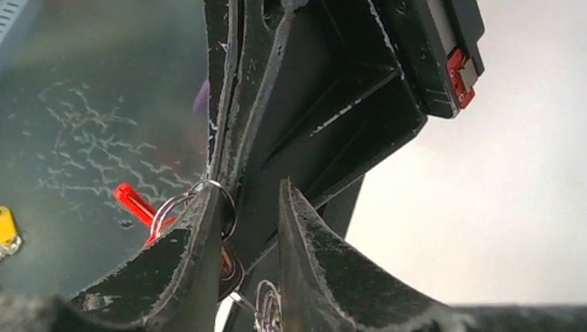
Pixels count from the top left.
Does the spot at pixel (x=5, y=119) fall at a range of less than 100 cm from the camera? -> yes
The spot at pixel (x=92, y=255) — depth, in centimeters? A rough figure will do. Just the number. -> 55
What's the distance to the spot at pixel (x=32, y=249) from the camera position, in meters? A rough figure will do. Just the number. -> 0.56
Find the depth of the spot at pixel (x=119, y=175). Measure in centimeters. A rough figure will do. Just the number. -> 58
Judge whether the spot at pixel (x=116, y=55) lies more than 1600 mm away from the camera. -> no
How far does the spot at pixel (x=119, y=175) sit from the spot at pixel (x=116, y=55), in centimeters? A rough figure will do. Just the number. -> 16
